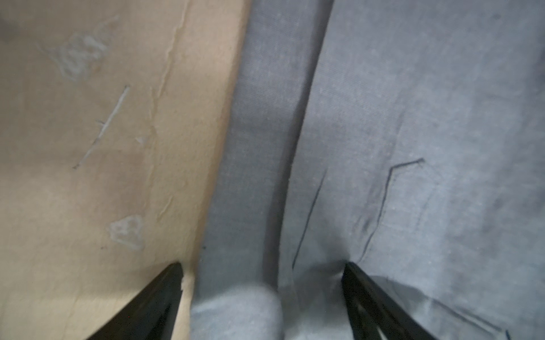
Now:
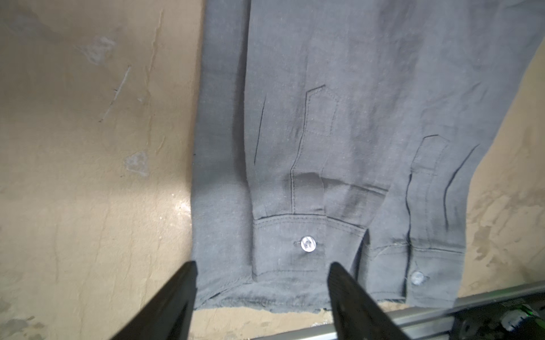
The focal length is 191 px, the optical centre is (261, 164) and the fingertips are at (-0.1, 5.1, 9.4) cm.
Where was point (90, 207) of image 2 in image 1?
[54, 286]
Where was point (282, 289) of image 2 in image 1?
out of view
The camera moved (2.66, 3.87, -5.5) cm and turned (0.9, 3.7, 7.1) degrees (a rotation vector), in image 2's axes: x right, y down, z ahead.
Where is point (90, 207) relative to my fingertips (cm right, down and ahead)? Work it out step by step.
In image 1: (54, 286)
Lens distortion: small
Corrected for the turn = (54, 286) rotated by (-0.9, -3.7, -7.1) degrees = (41, 327)
Shift in y = 327 − 207 = 120 px
Pixels from centre = 327 − 164 = 163 px
Depth = (focal length × move down − pixels from centre × move ahead) / shift = (191 × 3.87 − 163 × (-5.5)) / 120 = (739.17 − (-896.5)) / 120 = 1635.67 / 120 = 13.6 cm
Right of the camera ≈ -12.2 cm
Down from the camera ≈ 2.9 cm
From the fingertips = (right, down, depth) − fingertips = (-12.2, 2.9, 13.6) − (-0.1, 5.1, 9.4) = (-12.1, -2.2, 4.2) cm
Between the fingers? no
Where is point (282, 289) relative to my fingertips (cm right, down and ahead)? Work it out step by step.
In image 1: out of view, so can't triangulate
Depth by eye ≈ 17.3 cm
Right of the camera ≈ 1.9 cm
Down from the camera ≈ 10.7 cm
From the fingertips = (right, down, depth) − fingertips = (1.9, 10.7, 17.3) − (-0.1, 5.1, 9.4) = (2.0, 5.6, 7.9) cm
Between the fingers? no
